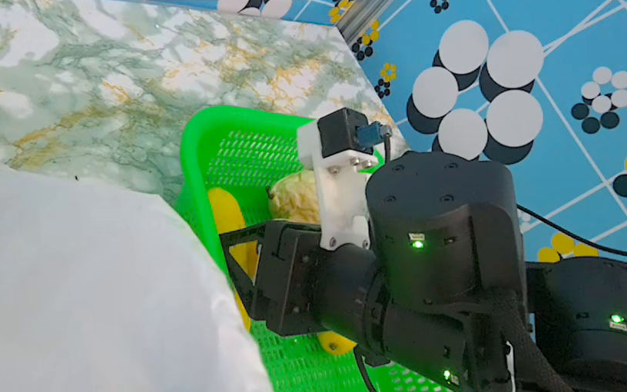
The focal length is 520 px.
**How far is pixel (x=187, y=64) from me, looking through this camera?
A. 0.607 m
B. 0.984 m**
A

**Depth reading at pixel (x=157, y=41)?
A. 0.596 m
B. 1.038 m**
A

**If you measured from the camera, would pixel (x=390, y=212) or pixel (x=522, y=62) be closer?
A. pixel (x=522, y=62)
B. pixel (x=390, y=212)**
B

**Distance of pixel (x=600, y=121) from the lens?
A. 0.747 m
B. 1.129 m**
A

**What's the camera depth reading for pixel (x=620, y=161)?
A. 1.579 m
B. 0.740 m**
B

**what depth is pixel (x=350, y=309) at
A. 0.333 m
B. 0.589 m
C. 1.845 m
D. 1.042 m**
A

